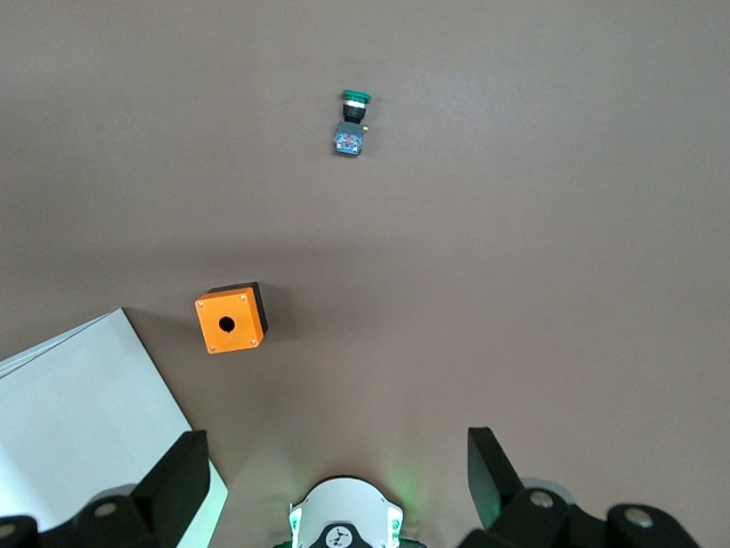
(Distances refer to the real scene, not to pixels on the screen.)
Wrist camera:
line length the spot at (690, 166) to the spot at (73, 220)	86.8 cm
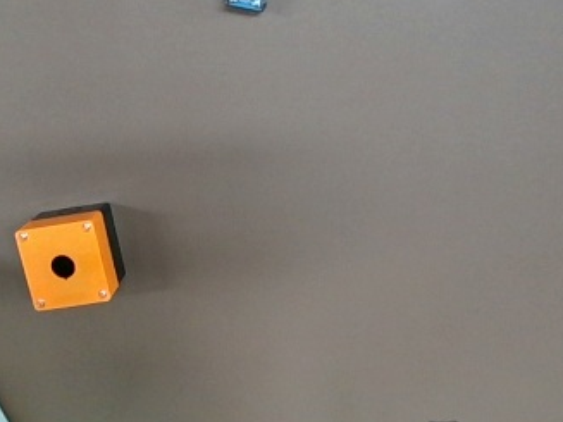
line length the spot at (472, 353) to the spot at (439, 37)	32.3 cm
